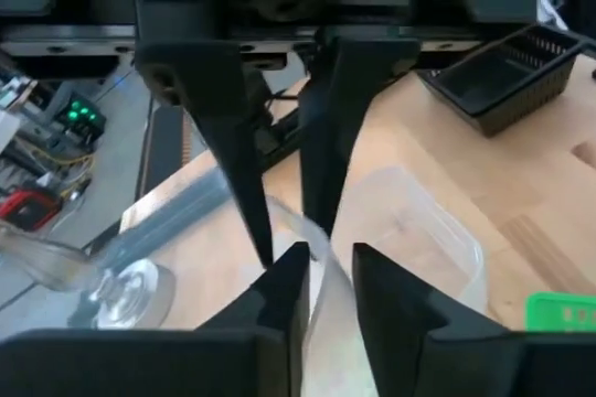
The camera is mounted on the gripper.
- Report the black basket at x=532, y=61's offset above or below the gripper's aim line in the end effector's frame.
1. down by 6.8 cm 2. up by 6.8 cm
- 2. up by 6.8 cm
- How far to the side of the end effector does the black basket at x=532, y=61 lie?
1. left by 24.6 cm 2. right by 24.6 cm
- 2. right by 24.6 cm
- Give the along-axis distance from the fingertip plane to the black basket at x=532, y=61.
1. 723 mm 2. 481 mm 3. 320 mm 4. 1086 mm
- 3. 320 mm
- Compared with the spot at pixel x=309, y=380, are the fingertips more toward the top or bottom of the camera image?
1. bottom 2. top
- 2. top
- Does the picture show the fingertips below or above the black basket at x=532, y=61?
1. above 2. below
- 2. below
